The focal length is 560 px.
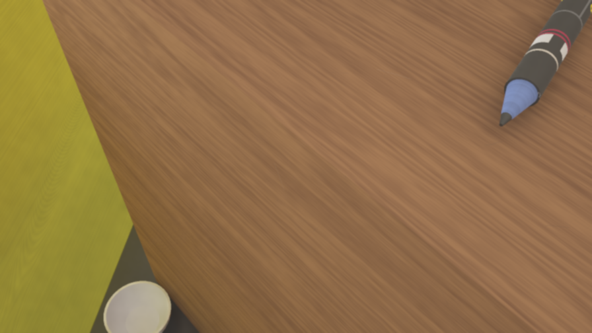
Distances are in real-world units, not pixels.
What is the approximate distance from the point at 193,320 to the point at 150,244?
12.9 centimetres

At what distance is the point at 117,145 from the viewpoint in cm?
50.9

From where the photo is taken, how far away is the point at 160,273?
73.3cm

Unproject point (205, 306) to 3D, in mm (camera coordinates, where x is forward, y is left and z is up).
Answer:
(615, 99, -153)

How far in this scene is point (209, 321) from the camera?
0.646 metres

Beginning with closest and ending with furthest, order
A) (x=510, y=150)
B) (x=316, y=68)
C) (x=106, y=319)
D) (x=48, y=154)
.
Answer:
(x=510, y=150) < (x=316, y=68) < (x=106, y=319) < (x=48, y=154)

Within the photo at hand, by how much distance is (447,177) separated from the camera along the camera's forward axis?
0.729ft

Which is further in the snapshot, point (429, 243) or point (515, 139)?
point (515, 139)

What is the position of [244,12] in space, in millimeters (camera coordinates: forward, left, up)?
(288, 26, 79)

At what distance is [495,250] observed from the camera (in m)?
0.202

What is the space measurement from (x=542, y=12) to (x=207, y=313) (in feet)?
1.544

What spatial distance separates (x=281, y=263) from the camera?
0.340m

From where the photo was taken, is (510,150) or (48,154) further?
(48,154)

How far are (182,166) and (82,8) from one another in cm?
12.1

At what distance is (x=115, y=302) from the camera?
2.456 ft

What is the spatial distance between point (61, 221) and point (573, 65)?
0.864 meters

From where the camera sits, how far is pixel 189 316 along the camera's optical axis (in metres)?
0.743

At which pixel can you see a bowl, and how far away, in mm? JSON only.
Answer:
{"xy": [138, 309], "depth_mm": 765}
